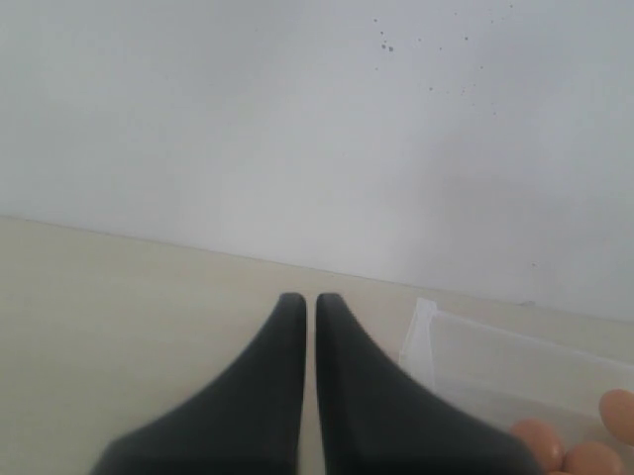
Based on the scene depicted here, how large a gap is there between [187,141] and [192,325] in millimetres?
218

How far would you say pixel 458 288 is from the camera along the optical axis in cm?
61.6

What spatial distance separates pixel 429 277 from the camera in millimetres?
616

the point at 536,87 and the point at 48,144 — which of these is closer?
the point at 536,87

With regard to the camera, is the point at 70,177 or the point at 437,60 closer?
the point at 437,60

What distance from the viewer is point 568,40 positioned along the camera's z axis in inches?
19.08

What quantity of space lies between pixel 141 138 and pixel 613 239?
0.565 m

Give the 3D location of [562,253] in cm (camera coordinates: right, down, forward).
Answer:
(29.1, 4.5, 57.9)

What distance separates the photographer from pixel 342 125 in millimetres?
549

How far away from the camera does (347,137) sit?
1.819 feet

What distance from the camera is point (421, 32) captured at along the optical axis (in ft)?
1.640

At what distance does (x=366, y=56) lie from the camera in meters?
0.517

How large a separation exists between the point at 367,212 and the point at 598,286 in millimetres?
291

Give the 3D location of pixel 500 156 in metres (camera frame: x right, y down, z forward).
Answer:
(0.205, -0.065, 0.541)

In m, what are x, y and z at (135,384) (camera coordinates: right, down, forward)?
(-0.153, 0.144, 0.419)

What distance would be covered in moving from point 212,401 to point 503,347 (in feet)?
1.601

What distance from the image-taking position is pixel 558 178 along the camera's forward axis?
0.543 m

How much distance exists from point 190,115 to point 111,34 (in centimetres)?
11.9

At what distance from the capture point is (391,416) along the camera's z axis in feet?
0.212

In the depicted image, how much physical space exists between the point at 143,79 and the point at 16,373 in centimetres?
32.8
